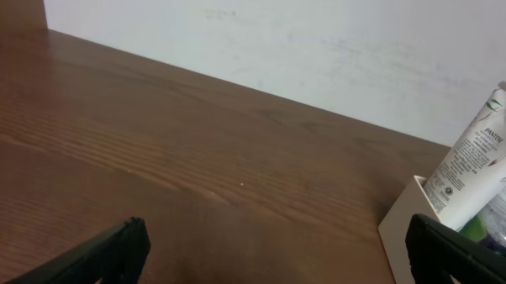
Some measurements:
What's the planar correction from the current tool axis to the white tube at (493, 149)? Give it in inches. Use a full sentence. The gripper should go 7.8 inches right and 1.8 inches down.
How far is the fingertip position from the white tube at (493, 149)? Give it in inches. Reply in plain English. Distance from the fingertips to the white tube at (493, 149): 9.6 inches.
